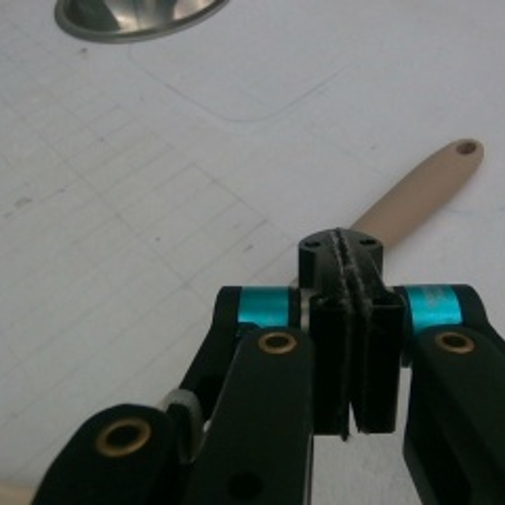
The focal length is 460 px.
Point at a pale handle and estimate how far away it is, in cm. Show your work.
Location: (438, 177)
Edge pixels: (408, 176), (436, 210)
Size in the image = √((436 − 408)² + (210 − 176)²) = 44 px
Real size ≈ 2.0 cm
Distance = focal length × real size / size in the image = 460 × 2.0 / 44 = 20.9 cm
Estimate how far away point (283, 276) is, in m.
0.20
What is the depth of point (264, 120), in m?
0.26
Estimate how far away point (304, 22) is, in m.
0.32
